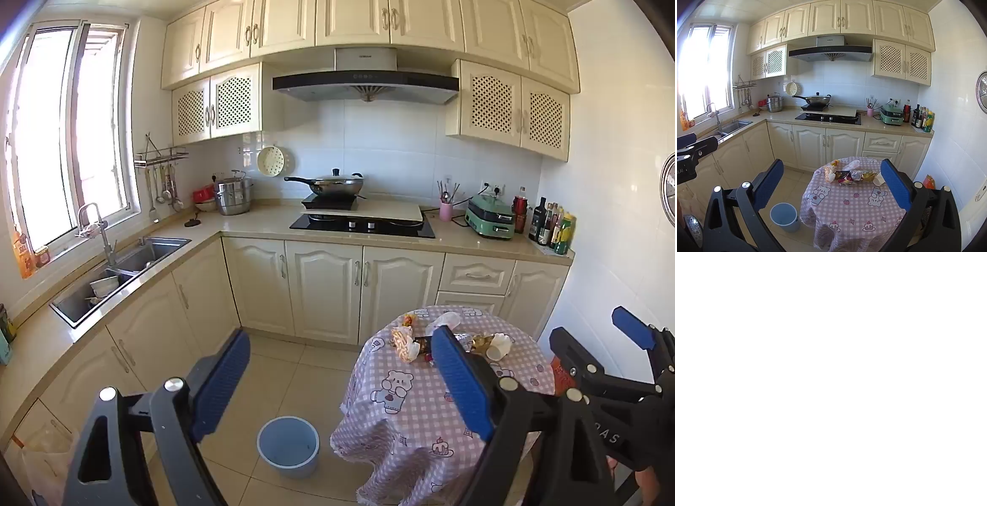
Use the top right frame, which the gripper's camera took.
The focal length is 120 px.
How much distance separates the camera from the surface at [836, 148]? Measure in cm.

129.0

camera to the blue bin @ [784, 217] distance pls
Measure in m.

0.844

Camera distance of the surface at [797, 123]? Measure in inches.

50.7

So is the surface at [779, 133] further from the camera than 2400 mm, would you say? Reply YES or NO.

NO

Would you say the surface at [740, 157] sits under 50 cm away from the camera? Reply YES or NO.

NO

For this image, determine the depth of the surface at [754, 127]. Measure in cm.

116.8

